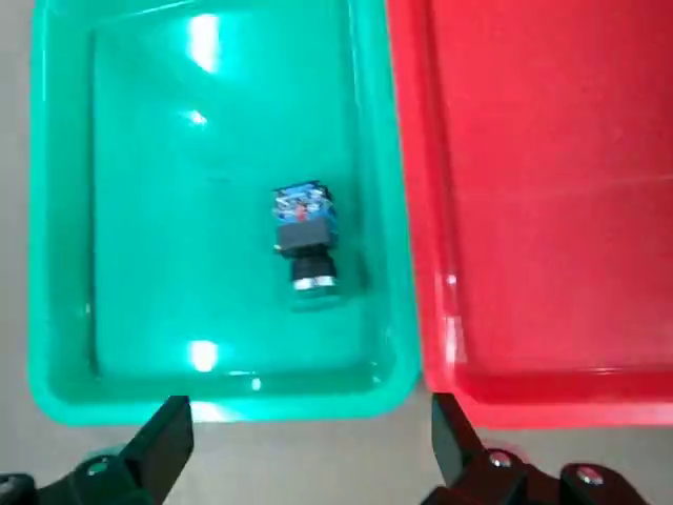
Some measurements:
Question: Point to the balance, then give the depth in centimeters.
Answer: Not found

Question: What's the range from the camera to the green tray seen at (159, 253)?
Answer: 29.9 centimeters

